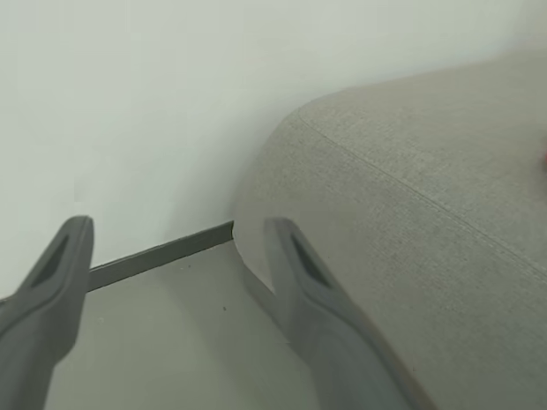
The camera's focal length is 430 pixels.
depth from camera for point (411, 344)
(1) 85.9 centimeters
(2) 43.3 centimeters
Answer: (2) 43.3 centimeters
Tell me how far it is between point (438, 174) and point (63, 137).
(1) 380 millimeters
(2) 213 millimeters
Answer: (1) 380 millimeters
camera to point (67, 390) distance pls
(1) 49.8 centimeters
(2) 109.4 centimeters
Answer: (1) 49.8 centimeters
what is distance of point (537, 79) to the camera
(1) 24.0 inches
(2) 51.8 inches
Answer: (1) 24.0 inches
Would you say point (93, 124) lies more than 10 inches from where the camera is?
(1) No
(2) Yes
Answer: (2) Yes
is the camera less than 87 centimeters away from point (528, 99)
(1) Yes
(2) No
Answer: (1) Yes
